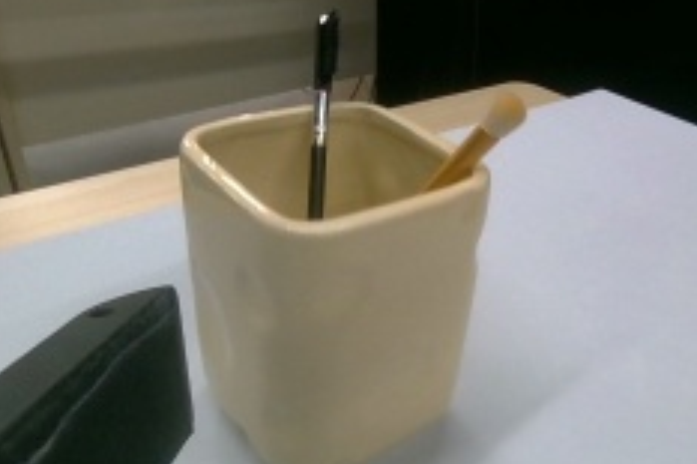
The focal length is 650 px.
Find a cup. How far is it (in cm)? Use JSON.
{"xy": [333, 294], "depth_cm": 18.2}
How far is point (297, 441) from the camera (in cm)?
21.4
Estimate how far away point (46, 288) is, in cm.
30.9
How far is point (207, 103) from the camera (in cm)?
155.8
